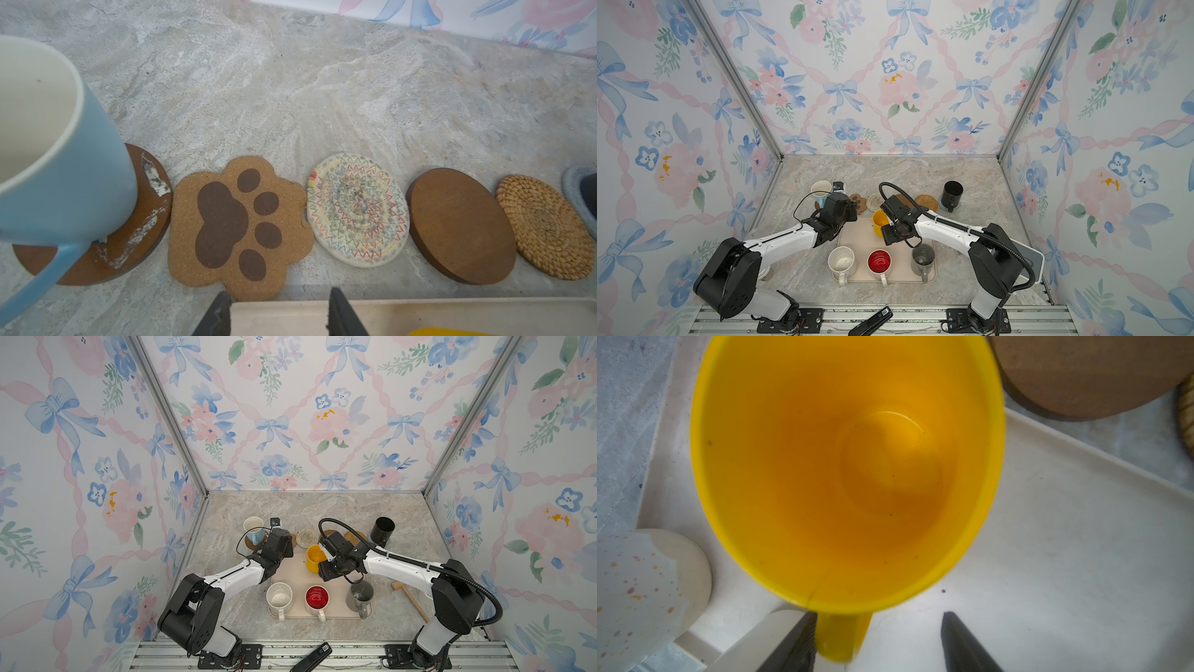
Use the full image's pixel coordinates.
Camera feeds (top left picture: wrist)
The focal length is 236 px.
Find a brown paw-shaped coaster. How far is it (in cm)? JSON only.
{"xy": [236, 225], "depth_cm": 20.0}
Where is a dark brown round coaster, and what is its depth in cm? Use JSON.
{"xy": [141, 240], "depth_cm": 17.9}
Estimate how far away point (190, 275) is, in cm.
17.9
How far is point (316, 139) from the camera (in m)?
0.26
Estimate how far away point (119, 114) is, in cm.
23.6
